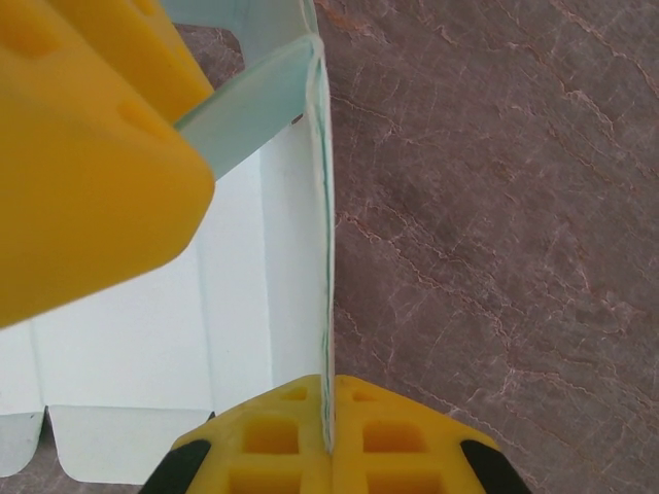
[request] does the surface at (233, 74) exceed 300 millimetres in distance from the camera
Write 1 for yes and 0 for no.
[reply] 0
[request] From where the camera stands, is the surface at (320, 402) or the surface at (503, 235) closer?
[reply] surface at (320, 402)
[request] From where this photo was taken, how far away is the surface at (579, 118), in mm? Number only.
[reply] 256
[request] What is the true 3D distance from the surface at (513, 212) to the surface at (320, 402), in mm? Number only.
[reply] 217
